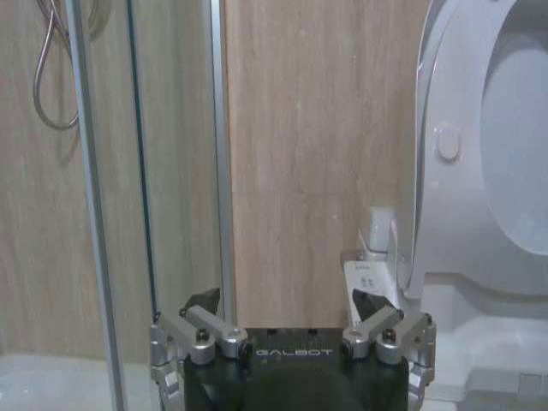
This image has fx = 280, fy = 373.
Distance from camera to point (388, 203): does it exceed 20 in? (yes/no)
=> yes
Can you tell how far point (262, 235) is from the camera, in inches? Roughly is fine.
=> roughly 33 in
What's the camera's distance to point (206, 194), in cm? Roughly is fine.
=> roughly 80 cm
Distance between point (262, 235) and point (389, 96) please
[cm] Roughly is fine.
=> roughly 46 cm
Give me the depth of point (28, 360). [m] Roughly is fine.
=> roughly 0.94 m
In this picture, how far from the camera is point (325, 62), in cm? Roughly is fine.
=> roughly 76 cm
